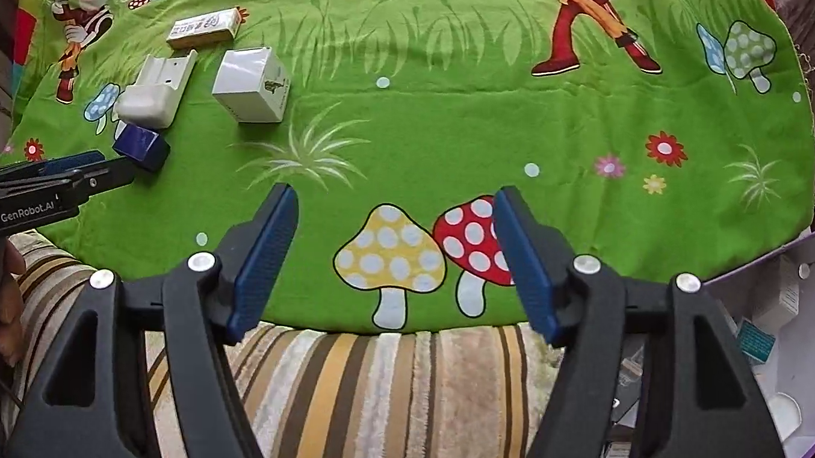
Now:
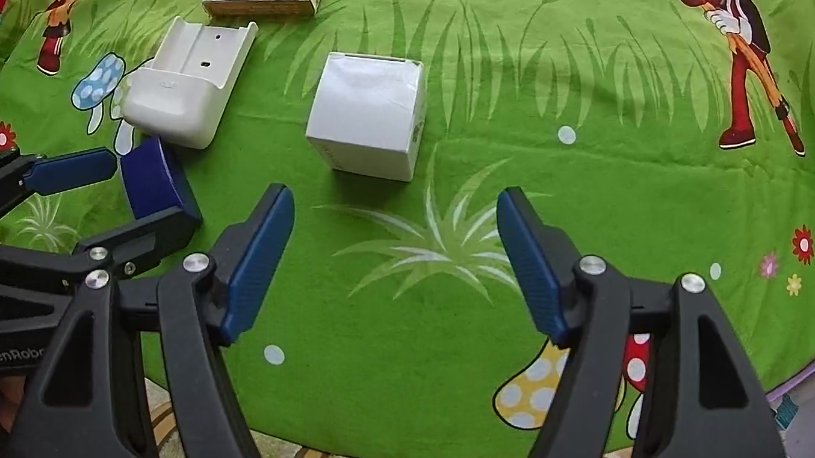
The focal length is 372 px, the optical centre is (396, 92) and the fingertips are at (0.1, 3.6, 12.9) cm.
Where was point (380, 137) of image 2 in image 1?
[245, 88]
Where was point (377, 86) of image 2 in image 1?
[245, 64]
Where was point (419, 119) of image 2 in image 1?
[274, 80]
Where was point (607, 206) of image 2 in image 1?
[412, 124]
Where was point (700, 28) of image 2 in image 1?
out of view
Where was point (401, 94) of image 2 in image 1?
[256, 66]
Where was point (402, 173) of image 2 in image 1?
[272, 116]
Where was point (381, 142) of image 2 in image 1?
[246, 90]
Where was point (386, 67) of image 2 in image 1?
[251, 53]
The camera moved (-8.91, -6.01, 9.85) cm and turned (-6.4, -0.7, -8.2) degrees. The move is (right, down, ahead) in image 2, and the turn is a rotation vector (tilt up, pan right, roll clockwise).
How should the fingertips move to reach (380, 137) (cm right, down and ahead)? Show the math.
Same point in image 1: (245, 88)
Lens distortion: too large to triangulate
Depth by eye ≈ 13.5 cm
Right of the camera = (x − centre x) × depth / focal length = (380 − 396) × 13.5 / 372 = -0.6 cm
Down from the camera = (y − centre y) × depth / focal length = (137 − 92) × 13.5 / 372 = 1.6 cm
Offset = (right, down, depth) − fingertips = (-0.6, 1.6, 13.5) − (0.1, 3.6, 12.9) = (-0.7, -2.0, 0.6) cm
Would closing now pinch that exact spot? maybe
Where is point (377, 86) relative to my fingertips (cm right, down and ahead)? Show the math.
Same point in image 1: (245, 64)
Lens distortion: too large to triangulate
Depth by eye ≈ 14.4 cm
Right of the camera = (x − centre x) × depth / focal length = (377 − 396) × 14.4 / 372 = -0.7 cm
Down from the camera = (y − centre y) × depth / focal length = (86 − 92) × 14.4 / 372 = -0.2 cm
Offset = (right, down, depth) − fingertips = (-0.7, -0.2, 14.4) − (0.1, 3.6, 12.9) = (-0.8, -3.8, 1.5) cm
Would closing now pinch that exact spot? no
